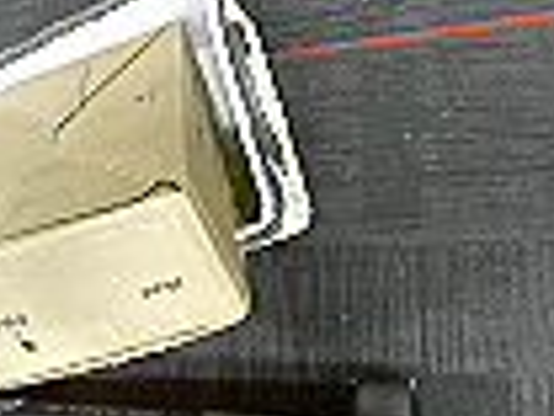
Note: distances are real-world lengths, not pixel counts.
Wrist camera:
As the crow flies, the point at 524,45 to the point at 279,56 is 283 mm.
As far as I can tell, the point at 434,136 is 571 mm from the camera.
Of the point at 279,56 and the point at 98,349, the one in front from the camera's view is the point at 98,349.
